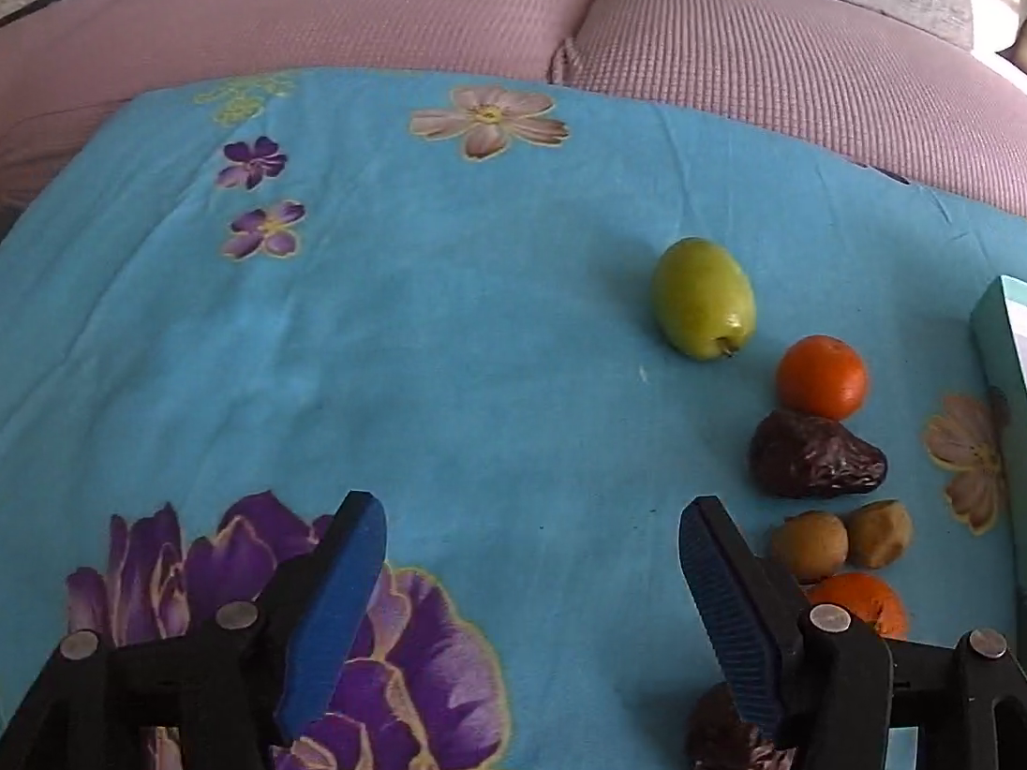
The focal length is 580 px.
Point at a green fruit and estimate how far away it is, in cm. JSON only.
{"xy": [702, 292], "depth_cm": 20.4}
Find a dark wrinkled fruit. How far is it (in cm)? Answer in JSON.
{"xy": [800, 457], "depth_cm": 16.7}
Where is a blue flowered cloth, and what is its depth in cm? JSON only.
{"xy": [285, 292], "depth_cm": 22.7}
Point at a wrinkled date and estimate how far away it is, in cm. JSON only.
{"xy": [733, 757], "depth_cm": 11.1}
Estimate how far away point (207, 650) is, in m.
0.064
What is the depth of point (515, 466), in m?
0.188
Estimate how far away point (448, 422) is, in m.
0.197
